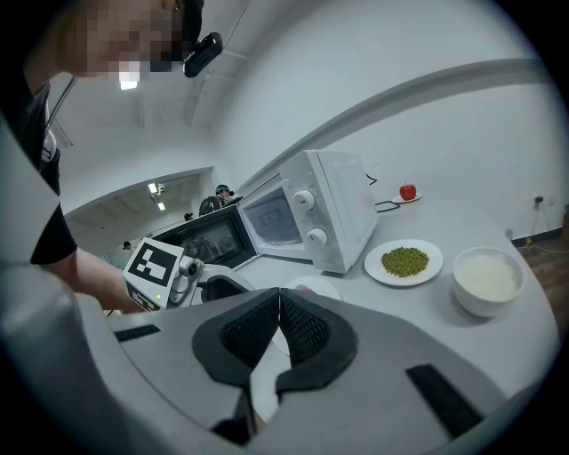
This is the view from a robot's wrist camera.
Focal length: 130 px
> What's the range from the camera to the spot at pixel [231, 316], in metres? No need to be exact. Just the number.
0.06
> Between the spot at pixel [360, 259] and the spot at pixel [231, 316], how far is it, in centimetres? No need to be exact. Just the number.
31
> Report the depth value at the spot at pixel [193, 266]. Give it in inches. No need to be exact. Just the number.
7
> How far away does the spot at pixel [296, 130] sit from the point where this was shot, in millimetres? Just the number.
1235
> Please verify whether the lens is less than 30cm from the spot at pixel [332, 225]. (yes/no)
Yes
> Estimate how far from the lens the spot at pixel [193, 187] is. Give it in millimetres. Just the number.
3914
